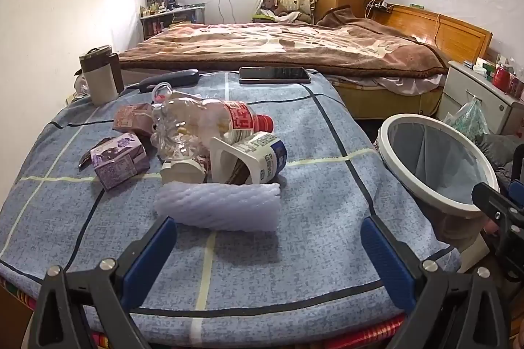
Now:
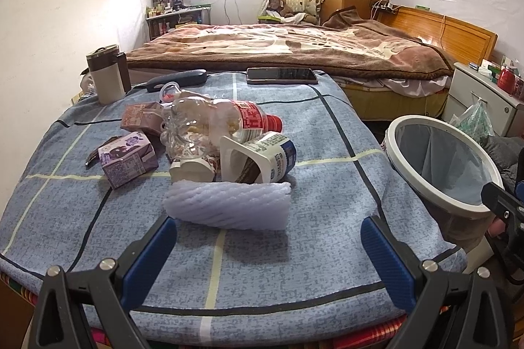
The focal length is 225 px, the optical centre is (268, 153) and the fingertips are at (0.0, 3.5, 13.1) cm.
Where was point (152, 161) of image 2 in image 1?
[144, 163]
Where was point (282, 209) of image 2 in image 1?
[272, 210]
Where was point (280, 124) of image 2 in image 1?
[271, 124]
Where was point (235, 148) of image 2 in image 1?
[225, 149]
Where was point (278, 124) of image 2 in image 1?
[269, 124]
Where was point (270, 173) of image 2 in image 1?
[260, 173]
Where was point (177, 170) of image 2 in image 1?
[168, 171]
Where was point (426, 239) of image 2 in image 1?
[419, 240]
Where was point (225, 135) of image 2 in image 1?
[215, 136]
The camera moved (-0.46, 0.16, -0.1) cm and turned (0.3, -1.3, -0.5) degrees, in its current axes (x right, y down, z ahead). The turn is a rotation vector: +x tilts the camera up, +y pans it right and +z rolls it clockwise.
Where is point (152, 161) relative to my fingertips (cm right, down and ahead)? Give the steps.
Match in image 1: (144, 163)
Lens distortion: too large to triangulate
Estimated depth ≈ 24.9 cm
Right of the camera ≈ -14.1 cm
Down from the camera ≈ 1.0 cm
Offset = (right, down, depth) - fingertips = (-14.1, 1.0, 24.9) - (0.0, 3.5, 13.1) = (-14.1, -2.5, 11.8) cm
Would the fingertips close on that exact spot? no
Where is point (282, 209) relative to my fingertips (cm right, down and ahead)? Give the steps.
Match in image 1: (272, 210)
Lens distortion: small
Corrected for the turn = (272, 210) rotated by (-0.3, 1.3, 0.5) degrees = (277, 211)
Shift in x = 277 - 282 = -5 px, too small to triangulate
Estimated depth ≈ 16.5 cm
Right of the camera = (x - centre x) · depth / focal length = (282 - 268) · 16.5 / 225 = 1.0 cm
Down from the camera = (y - centre y) · depth / focal length = (209 - 153) · 16.5 / 225 = 4.1 cm
Offset = (right, down, depth) - fingertips = (1.0, 4.1, 16.5) - (0.0, 3.5, 13.1) = (1.0, 0.6, 3.4) cm
Would the fingertips close on that exact spot? no
